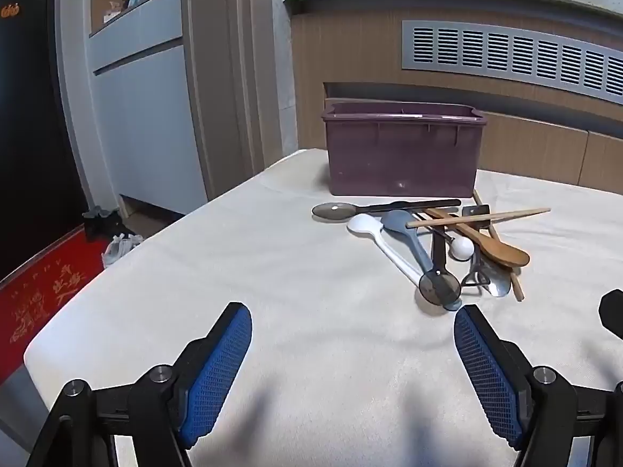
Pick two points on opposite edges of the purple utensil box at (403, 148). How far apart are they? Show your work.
Real size ≈ 18.0 cm
Edge pixels: (327, 147), (479, 150)
Size in the image = sqrt((479 - 327)^2 + (150 - 147)^2) = 152 px
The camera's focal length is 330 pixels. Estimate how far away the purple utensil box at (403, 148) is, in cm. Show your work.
Distance = focal length * real size / size in the image = 330 * 18.0 / 152 = 39.1 cm
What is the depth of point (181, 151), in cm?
102.4
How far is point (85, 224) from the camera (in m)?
1.183
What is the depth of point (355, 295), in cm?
25.5
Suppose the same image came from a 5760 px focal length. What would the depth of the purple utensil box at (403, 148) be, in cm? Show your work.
Distance = focal length * real size / size in the image = 5760 * 18.0 / 152 = 682.1 cm
